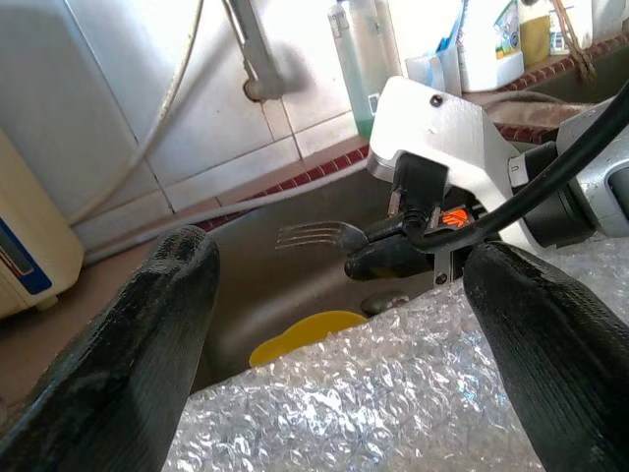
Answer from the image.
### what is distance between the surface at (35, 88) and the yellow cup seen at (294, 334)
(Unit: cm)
I get 38.3 centimeters.

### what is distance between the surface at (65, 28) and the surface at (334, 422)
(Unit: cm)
I get 48.9 centimeters.

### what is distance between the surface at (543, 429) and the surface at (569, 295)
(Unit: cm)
I get 2.4 centimeters.

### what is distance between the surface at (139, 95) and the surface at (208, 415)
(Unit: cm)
I get 42.8 centimeters.

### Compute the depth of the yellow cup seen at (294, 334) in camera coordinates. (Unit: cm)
The camera is 39.6 centimeters from the yellow cup seen at (294, 334).

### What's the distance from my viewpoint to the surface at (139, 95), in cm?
It's 46.3 centimeters away.

